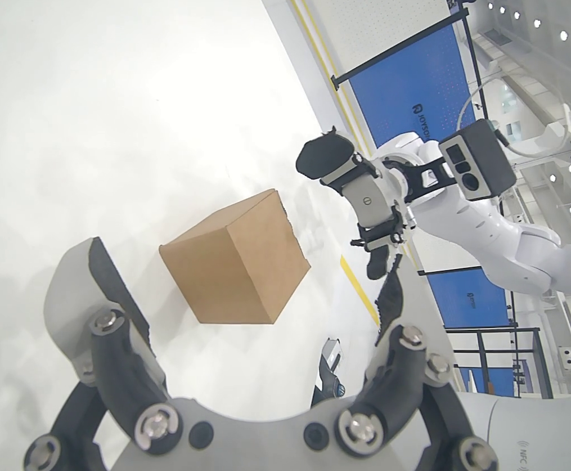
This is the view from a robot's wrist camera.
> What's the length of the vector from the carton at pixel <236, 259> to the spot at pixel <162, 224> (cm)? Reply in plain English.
In the real scene, the carton at pixel <236, 259> and the spot at pixel <162, 224> are separated by 8.9 centimeters, point to point.
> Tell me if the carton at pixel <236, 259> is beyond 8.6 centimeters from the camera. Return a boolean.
true
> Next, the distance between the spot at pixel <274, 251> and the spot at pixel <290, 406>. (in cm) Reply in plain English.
As the crow flies, the spot at pixel <274, 251> to the spot at pixel <290, 406> is 23.3 centimeters.
